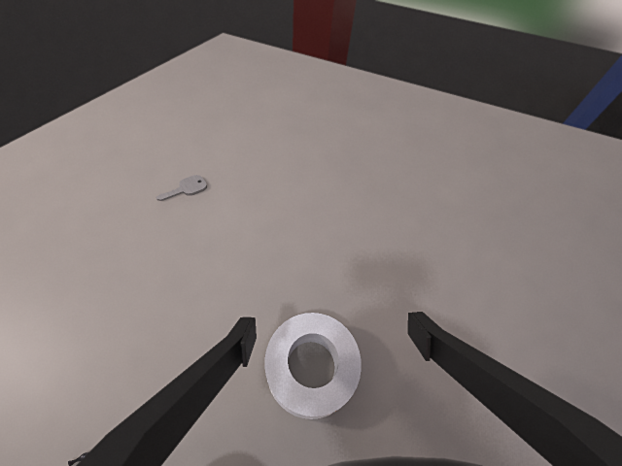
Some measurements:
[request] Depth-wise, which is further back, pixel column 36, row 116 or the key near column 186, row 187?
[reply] pixel column 36, row 116
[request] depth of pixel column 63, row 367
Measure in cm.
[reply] 18.0 cm
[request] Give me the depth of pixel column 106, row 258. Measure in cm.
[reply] 22.8 cm
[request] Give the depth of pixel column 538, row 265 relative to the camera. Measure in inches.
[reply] 10.1 in
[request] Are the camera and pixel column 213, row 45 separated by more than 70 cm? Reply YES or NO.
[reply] NO
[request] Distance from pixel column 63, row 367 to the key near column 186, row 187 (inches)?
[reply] 6.5 in
